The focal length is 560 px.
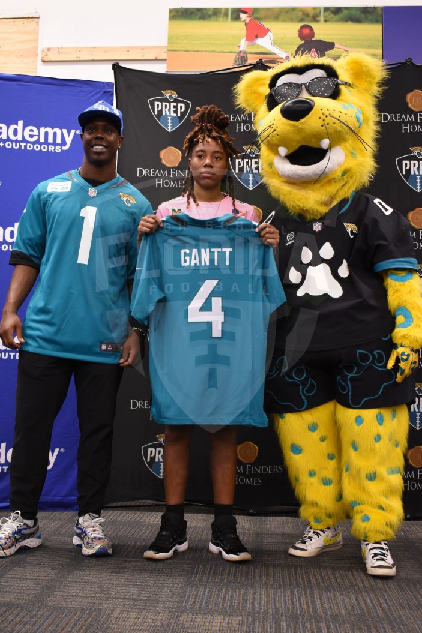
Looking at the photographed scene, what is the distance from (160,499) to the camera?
262cm

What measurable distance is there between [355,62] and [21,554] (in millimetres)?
2088

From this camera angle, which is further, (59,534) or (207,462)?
(207,462)

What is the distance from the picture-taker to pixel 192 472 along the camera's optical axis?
2.63 metres

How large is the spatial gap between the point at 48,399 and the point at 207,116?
1169mm

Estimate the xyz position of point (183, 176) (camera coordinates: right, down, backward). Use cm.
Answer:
(-13, -68, -271)

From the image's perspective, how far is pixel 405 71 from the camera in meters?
2.63

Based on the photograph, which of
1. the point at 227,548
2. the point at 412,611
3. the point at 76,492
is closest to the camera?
the point at 412,611

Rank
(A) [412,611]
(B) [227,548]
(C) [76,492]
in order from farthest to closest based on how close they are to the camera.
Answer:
1. (C) [76,492]
2. (B) [227,548]
3. (A) [412,611]

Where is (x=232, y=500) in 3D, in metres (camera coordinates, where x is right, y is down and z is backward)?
(0.07, 0.64, -1.93)

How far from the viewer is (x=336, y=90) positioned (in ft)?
6.61

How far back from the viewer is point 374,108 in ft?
6.98

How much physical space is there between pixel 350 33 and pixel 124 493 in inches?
132

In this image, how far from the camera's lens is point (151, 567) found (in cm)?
176

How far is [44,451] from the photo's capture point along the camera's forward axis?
1.94 meters

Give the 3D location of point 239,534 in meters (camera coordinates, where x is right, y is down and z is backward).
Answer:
(0.11, 0.87, -2.22)

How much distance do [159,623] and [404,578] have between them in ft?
2.67

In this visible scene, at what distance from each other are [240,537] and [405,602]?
0.81 meters

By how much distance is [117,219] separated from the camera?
2.02m

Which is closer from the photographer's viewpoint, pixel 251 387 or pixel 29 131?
pixel 251 387

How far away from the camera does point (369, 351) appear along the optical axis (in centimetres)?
188

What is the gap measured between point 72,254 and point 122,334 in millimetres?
331

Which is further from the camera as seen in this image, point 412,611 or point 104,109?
point 104,109
